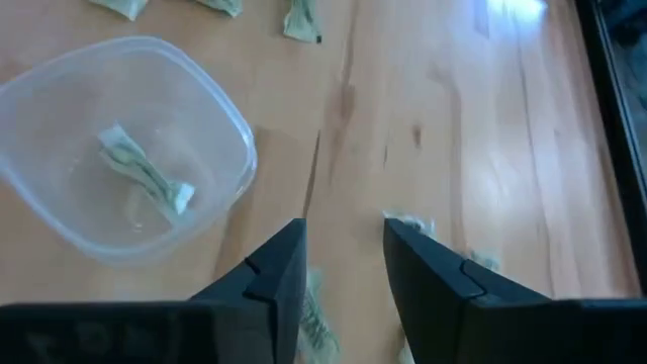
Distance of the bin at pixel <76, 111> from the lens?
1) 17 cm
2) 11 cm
1) 17 cm
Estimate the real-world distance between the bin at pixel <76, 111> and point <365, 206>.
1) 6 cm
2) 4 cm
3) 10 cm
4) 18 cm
4) 18 cm
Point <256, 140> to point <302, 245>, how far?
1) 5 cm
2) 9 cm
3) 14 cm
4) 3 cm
3) 14 cm
